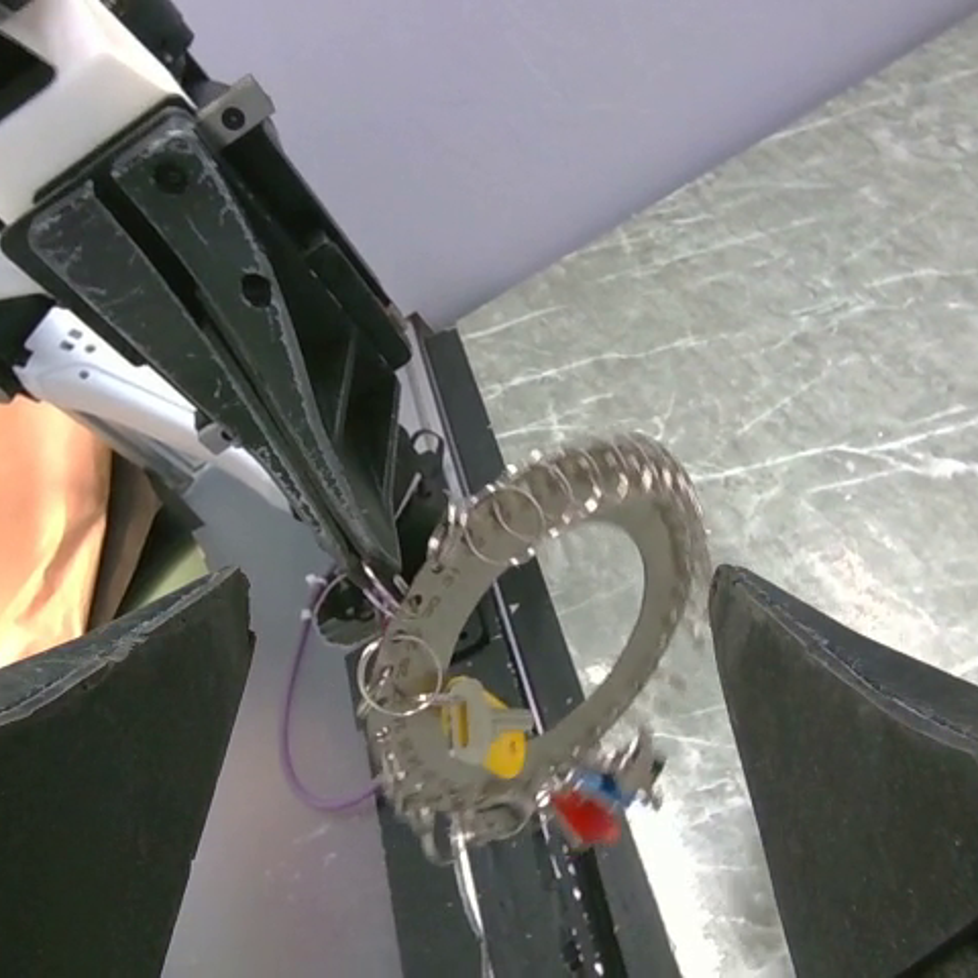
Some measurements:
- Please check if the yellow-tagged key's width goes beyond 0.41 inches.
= Yes
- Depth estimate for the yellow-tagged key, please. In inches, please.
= 10
